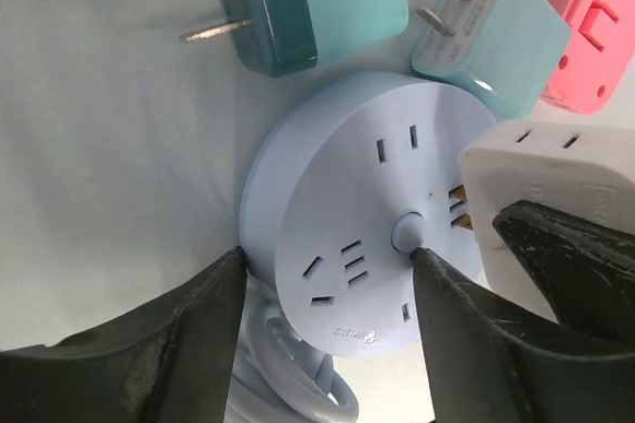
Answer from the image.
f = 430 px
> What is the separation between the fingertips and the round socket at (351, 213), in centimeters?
The round socket at (351, 213) is 2.7 centimeters away.
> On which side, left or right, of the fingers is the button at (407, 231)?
Right, no doubt.
